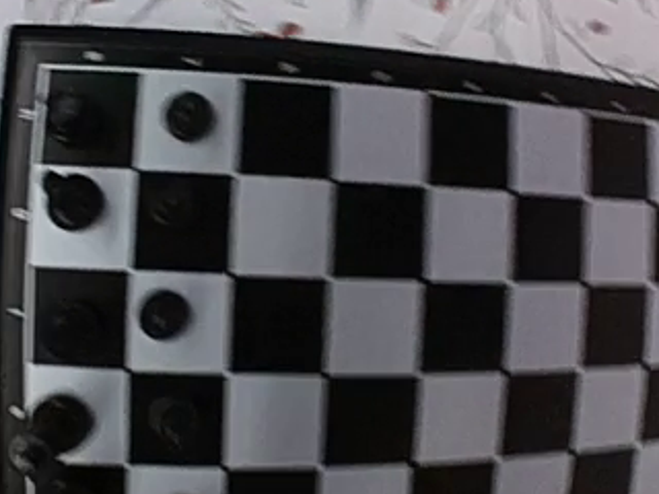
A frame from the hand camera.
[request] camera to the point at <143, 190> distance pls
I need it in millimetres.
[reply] 212 mm
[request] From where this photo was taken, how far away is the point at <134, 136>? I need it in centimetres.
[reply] 21 cm
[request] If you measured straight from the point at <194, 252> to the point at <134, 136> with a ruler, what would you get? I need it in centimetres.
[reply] 4 cm
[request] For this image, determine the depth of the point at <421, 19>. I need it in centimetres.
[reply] 25 cm
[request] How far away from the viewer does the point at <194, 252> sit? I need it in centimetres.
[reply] 22 cm
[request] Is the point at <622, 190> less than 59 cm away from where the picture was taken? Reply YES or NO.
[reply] YES
